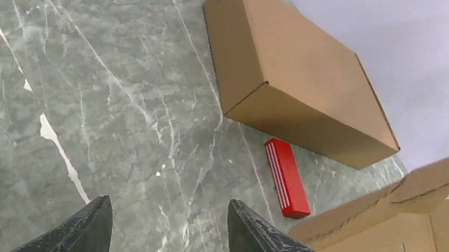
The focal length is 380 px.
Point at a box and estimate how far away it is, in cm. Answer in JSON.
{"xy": [291, 82], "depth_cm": 38.9}
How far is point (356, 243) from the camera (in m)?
0.329
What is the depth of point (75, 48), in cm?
31.7
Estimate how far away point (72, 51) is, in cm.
31.2
